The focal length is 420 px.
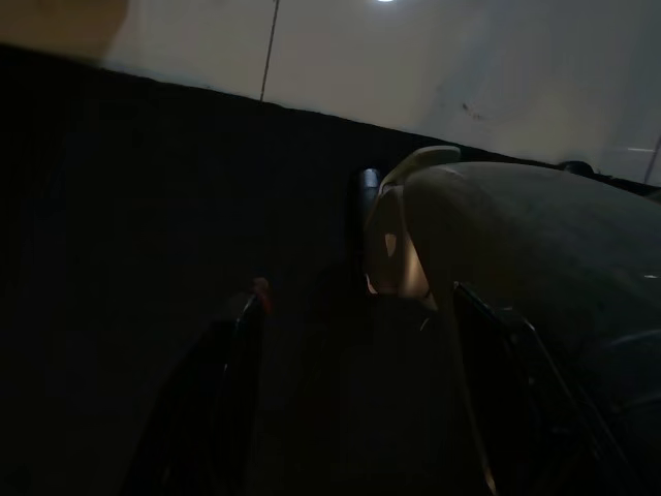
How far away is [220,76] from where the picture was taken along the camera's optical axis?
0.60 metres

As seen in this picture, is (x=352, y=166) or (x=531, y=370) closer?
(x=531, y=370)

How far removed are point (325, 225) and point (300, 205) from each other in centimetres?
4.9

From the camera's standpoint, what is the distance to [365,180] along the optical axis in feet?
2.01

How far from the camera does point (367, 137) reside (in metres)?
0.63

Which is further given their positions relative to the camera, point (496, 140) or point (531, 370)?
point (496, 140)

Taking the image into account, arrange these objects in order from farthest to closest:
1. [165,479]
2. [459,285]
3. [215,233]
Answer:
[215,233] → [459,285] → [165,479]

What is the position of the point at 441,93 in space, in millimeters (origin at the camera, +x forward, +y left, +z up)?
(651, -167, 238)

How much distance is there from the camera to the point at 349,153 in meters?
0.63

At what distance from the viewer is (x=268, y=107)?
61.7 cm

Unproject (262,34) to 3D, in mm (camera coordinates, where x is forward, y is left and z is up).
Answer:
(590, 100, 299)

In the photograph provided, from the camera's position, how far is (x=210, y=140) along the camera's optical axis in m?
0.61

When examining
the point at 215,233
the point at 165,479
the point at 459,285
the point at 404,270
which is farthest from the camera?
the point at 215,233

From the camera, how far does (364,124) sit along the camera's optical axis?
64.8cm

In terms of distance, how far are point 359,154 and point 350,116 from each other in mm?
64

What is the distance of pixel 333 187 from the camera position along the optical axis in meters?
0.63

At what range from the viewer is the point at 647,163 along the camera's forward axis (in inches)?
28.71

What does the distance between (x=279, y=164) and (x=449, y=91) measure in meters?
0.29

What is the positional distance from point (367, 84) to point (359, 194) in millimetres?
172

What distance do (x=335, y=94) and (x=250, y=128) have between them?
0.14m

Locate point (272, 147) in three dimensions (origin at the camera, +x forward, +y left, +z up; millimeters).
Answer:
(617, 91, 146)

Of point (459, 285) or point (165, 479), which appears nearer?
point (165, 479)

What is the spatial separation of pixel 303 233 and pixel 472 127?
1.046 ft
